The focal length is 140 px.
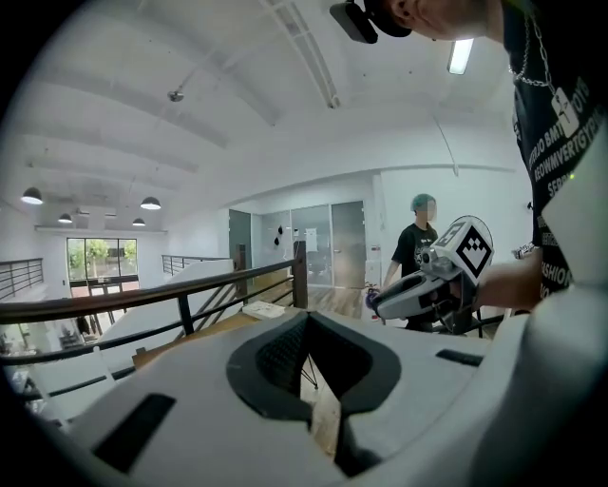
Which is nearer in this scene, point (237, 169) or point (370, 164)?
point (370, 164)

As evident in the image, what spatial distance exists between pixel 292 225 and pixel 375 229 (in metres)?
2.57

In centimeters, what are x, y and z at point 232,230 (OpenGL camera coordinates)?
(-220.8, 36.8, -405.5)

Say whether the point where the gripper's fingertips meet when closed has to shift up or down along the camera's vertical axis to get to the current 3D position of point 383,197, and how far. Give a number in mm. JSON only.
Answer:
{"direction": "up", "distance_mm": 682}

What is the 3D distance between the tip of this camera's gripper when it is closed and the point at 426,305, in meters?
0.16

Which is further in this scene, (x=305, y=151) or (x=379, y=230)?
(x=379, y=230)

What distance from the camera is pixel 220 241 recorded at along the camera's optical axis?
362.2 cm

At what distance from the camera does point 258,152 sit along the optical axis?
2601 millimetres

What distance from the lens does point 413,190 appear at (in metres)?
1.60

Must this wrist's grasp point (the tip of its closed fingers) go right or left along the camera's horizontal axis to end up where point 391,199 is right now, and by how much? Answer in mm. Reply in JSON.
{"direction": "right", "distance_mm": 1139}

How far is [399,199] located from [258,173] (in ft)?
8.08

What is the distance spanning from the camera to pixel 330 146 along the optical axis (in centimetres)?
201.7

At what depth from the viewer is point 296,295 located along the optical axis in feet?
6.86

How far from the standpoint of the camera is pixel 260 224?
5167mm

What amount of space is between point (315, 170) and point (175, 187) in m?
5.76

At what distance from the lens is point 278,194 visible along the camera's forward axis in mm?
4792

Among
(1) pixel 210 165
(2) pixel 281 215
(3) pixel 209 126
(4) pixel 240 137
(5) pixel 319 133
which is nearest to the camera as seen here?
(5) pixel 319 133

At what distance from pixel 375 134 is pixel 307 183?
4.308ft

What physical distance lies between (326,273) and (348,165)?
3.11m

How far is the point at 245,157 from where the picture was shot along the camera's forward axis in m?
2.76

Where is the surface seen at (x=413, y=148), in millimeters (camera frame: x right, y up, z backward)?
(1516, 1322, -1528)

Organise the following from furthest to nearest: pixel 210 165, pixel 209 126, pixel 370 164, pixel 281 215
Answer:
pixel 281 215 → pixel 210 165 → pixel 209 126 → pixel 370 164

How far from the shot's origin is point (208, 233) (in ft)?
11.49

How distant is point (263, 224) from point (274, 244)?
904 mm

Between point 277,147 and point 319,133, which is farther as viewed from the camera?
point 277,147

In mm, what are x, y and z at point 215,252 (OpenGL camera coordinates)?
(-2354, -252, -3390)

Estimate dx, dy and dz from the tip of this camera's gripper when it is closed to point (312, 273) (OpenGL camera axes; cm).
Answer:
(19.0, -90.3, -432.0)
